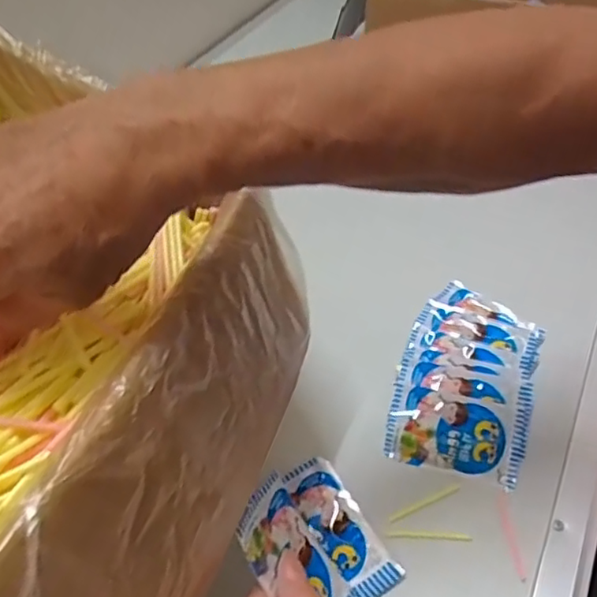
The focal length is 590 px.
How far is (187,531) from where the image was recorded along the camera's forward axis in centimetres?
29.0

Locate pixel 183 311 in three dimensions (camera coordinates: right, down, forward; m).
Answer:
(-0.056, 0.006, 0.287)

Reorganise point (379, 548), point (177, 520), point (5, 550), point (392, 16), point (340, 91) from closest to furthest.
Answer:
point (5, 550) < point (340, 91) < point (177, 520) < point (379, 548) < point (392, 16)

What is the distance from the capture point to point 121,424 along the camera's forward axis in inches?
9.75

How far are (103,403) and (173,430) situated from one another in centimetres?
4.1

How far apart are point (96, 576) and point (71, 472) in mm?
45

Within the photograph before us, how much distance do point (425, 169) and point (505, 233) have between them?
323 millimetres

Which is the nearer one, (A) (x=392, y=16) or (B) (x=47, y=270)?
(B) (x=47, y=270)

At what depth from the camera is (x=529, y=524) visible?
441 mm

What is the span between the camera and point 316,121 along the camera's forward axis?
238mm

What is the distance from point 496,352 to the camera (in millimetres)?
529

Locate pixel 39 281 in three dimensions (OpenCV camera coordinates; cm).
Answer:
(-9.9, -0.6, 22.7)

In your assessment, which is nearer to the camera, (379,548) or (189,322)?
(189,322)

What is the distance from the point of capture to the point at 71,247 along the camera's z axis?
226 millimetres

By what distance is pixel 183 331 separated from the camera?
11.22 inches

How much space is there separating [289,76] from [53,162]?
3.86 inches

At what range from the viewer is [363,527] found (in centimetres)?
43.9

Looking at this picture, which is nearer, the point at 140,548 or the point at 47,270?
the point at 47,270

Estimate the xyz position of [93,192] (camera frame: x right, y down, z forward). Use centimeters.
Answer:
(-7.6, -4.0, 22.1)

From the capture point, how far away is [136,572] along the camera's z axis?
258mm

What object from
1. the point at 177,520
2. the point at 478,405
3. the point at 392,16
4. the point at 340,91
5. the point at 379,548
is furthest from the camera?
the point at 392,16

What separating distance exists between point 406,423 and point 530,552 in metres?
0.13
